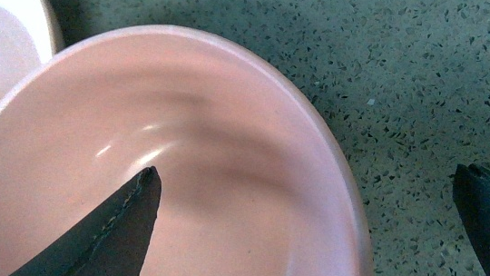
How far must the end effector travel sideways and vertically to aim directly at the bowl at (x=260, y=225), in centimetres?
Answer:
left by 1.0 centimetres / down by 4.5 centimetres
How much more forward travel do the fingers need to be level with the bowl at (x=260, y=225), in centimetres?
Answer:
2.0 centimetres
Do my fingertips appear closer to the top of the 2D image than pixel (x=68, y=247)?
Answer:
yes
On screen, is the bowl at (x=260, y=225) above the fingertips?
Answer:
no
